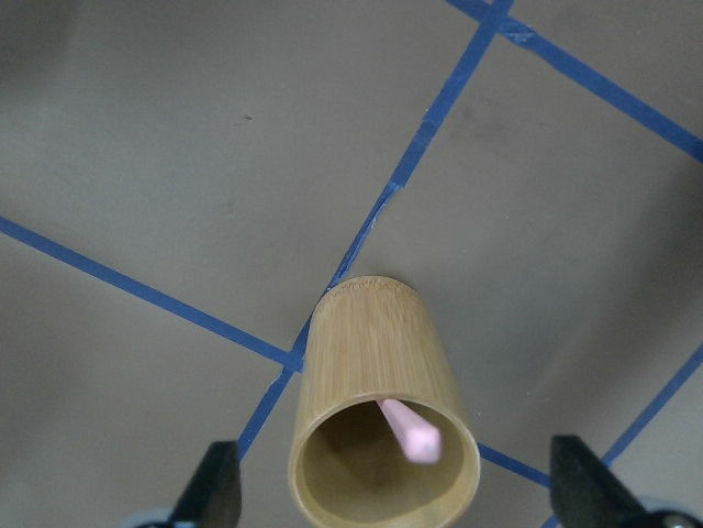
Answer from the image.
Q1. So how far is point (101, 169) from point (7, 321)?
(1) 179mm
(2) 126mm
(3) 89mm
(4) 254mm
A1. 2

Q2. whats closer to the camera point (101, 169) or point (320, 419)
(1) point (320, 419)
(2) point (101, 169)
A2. 1

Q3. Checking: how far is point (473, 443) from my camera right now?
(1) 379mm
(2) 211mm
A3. 2

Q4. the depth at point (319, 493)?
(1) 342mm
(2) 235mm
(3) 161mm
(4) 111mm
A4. 2

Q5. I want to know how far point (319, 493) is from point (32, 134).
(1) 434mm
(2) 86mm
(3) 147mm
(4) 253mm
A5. 4

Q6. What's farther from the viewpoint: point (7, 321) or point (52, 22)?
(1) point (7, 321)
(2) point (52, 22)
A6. 1

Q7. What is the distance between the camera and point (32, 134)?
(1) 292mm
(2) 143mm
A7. 1

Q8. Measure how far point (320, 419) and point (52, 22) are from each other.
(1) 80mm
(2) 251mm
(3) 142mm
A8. 2

